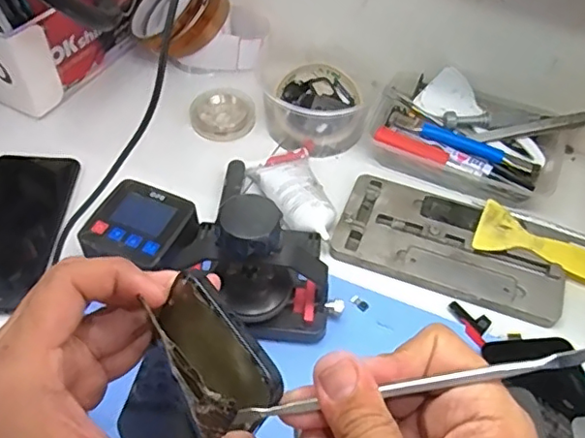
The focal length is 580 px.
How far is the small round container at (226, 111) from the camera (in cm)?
56.5
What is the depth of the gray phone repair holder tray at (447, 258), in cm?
46.9
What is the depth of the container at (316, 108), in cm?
54.9
